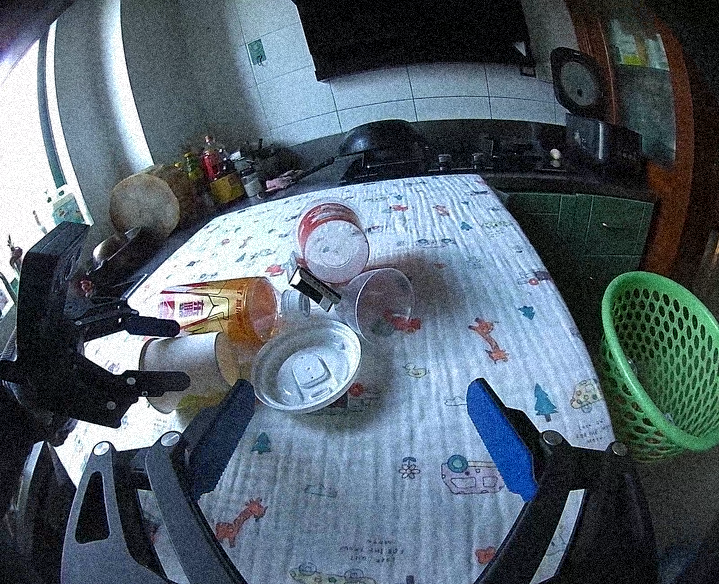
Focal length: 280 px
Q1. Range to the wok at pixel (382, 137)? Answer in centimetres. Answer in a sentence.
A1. The picture puts the wok at pixel (382, 137) at a depth of 79.0 cm.

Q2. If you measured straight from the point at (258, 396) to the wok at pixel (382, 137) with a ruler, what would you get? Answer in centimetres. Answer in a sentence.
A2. The direct distance between the point at (258, 396) and the wok at pixel (382, 137) works out to 87.4 cm.

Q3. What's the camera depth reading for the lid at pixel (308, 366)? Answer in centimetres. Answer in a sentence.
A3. The range from the camera to the lid at pixel (308, 366) is 23.4 cm.

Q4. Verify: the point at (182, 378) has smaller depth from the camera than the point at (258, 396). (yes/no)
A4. Yes.

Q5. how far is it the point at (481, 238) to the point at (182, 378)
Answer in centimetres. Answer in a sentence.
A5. From the point at (481, 238) to the point at (182, 378) it is 37.6 cm.

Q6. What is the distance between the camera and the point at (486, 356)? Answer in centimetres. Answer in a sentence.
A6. The camera is separated from the point at (486, 356) by 20.6 cm.

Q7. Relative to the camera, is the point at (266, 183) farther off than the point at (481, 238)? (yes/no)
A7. Yes.

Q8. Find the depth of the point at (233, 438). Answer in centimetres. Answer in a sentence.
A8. The camera sees the point at (233, 438) at a depth of 8.8 cm.

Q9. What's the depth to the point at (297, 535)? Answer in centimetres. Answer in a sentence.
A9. The estimated depth of the point at (297, 535) from the camera is 12.8 cm.

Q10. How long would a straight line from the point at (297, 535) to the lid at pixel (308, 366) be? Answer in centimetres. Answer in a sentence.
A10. Measured in 3D, the distance from the point at (297, 535) to the lid at pixel (308, 366) is 14.1 cm.

